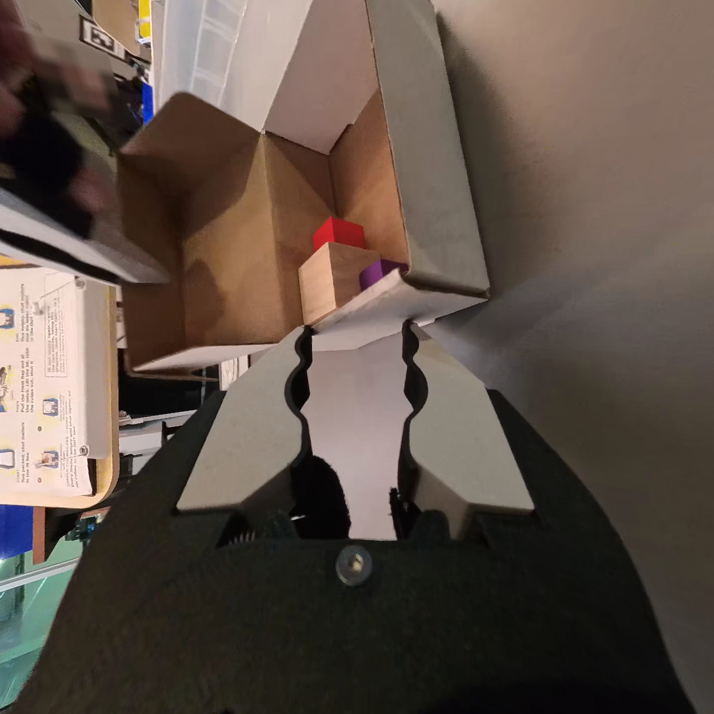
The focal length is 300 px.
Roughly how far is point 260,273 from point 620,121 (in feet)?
0.581

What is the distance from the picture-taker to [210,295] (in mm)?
213

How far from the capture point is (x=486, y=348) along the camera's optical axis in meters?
0.133

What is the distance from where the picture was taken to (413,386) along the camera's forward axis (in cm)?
10.3

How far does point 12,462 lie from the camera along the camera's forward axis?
0.375 meters

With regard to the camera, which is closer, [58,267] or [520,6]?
[520,6]

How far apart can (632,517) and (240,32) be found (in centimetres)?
40.0

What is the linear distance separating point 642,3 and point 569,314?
93 millimetres

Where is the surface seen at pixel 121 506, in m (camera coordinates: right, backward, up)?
(-0.048, -0.061, -0.031)

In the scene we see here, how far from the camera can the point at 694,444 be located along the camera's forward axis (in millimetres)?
83

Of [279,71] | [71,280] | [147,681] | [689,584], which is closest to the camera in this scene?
[147,681]

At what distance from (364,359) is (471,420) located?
0.420 ft

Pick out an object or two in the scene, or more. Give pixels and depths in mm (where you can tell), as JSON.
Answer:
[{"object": "printed sheet", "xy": [50, 382], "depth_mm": 367}, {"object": "white mailer box", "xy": [433, 154], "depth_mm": 120}, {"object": "wooden cube", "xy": [332, 282], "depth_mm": 159}, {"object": "purple cube", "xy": [376, 272]}, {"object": "grey tabletop", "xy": [598, 231], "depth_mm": 100}, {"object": "red cube", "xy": [339, 234], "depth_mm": 186}]

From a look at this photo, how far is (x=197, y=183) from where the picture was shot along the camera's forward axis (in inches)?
8.57

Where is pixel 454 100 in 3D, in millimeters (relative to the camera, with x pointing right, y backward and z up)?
(47, -143, 122)

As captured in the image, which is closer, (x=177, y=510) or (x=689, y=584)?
(x=177, y=510)

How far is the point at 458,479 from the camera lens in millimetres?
66

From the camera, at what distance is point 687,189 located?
0.274 feet
